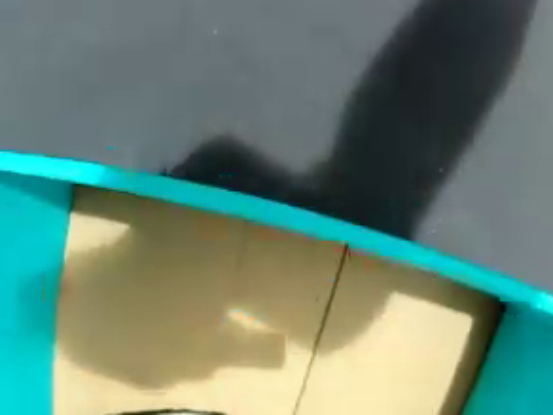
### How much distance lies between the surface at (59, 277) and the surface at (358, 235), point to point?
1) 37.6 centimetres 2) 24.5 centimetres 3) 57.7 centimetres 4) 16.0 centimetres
2)

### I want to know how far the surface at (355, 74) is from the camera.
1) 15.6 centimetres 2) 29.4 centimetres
2)

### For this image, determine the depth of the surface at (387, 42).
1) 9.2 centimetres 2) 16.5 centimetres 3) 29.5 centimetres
3)

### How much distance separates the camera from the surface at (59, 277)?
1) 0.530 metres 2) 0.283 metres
2)

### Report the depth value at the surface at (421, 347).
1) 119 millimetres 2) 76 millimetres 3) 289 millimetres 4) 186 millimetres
3)

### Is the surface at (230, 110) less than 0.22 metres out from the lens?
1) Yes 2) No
2)

